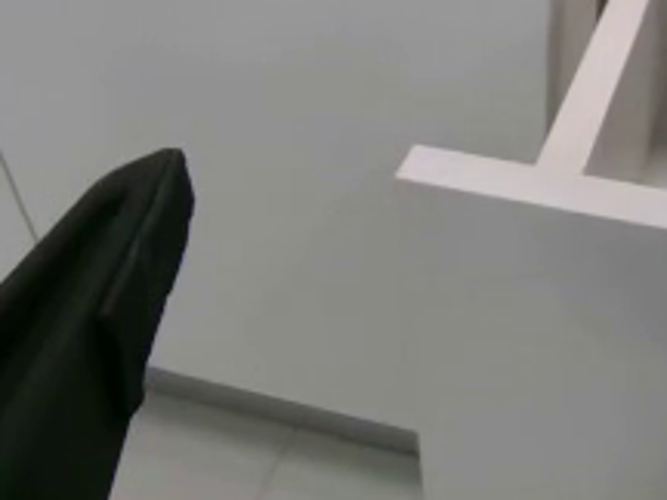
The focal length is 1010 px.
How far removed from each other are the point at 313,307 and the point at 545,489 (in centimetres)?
32.6

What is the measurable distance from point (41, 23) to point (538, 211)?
41.7 cm

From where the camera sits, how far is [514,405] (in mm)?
361

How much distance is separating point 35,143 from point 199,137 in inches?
4.95

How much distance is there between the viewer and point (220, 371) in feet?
2.554

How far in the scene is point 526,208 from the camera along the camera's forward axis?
30.3 centimetres

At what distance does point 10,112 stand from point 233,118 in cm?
16.1

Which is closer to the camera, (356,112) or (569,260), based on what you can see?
(569,260)

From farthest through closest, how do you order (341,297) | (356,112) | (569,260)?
(341,297) > (356,112) > (569,260)

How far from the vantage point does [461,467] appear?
39.6 cm

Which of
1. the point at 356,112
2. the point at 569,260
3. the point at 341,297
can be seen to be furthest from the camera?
the point at 341,297

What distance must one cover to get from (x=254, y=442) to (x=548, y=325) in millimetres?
552

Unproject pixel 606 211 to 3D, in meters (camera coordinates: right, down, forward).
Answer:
(0.080, -0.011, 0.293)

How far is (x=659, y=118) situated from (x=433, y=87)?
14.4 centimetres

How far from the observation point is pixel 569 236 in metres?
0.302

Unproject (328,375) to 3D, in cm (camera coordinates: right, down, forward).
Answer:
(-0.2, 8.9, 73.1)

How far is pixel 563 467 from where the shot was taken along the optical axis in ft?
1.220

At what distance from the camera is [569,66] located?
50.7 cm

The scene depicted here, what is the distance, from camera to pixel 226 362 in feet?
2.523

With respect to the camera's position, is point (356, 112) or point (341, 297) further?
point (341, 297)

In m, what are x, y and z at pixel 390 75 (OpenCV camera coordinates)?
(0.031, -0.093, 0.550)

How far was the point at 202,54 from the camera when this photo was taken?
0.594 m
